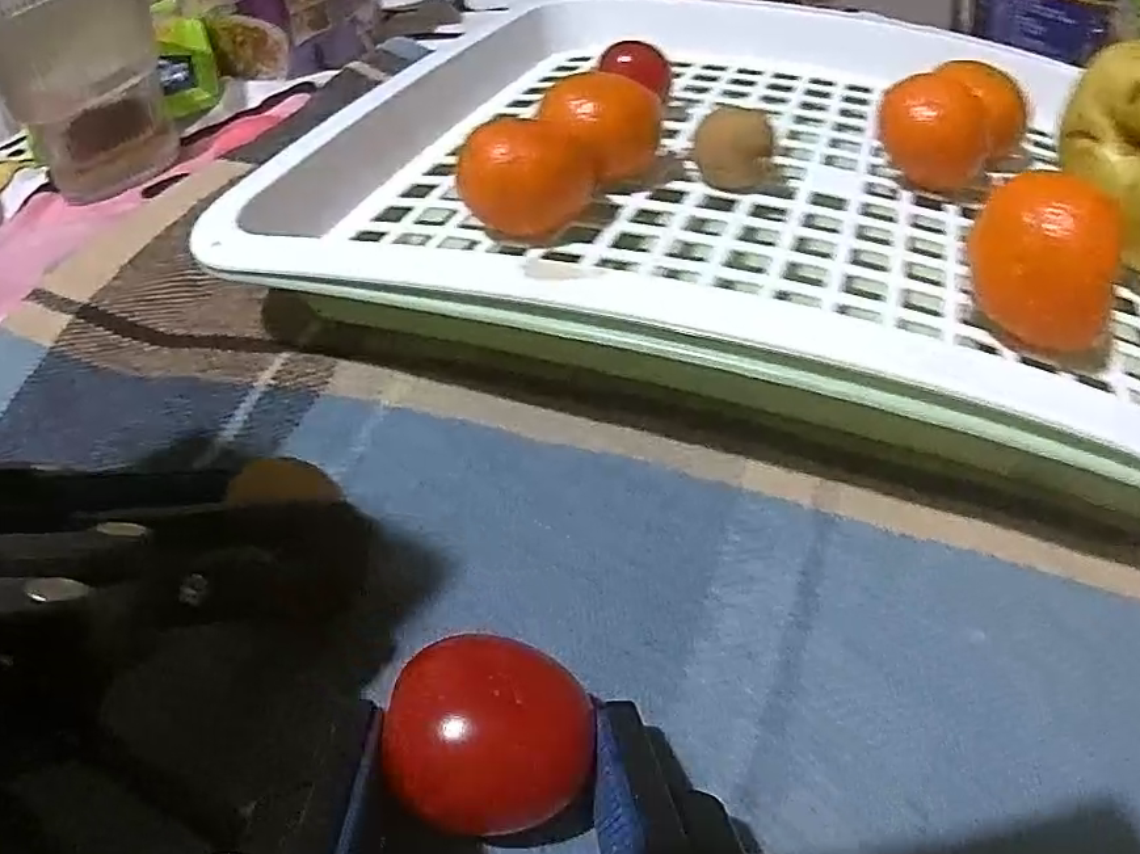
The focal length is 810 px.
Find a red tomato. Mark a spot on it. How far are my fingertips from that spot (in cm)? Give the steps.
Where the fingertips would meet: pixel (486, 739), depth ≈ 12.9 cm
Red tomato: pixel (489, 733), depth ≈ 10.4 cm
Forward = object depth - fingertip depth = 10.4 - 12.9 = -2.5 cm
Right of the fingertips ≈ 0.0 cm
Down from the fingertips ≈ -0.8 cm
Straight-line distance = √(forward² + right² + down²) = √((-2.5)² + 0.0² + (-0.8)²) = 2.6 cm
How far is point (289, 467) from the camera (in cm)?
15.1
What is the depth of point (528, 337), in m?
0.18
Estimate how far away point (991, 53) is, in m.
0.24
